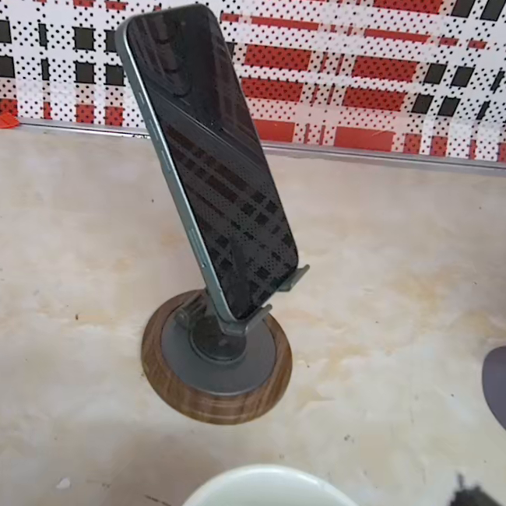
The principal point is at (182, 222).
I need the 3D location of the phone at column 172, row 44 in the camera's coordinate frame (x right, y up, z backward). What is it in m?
(-0.010, 0.080, -0.253)
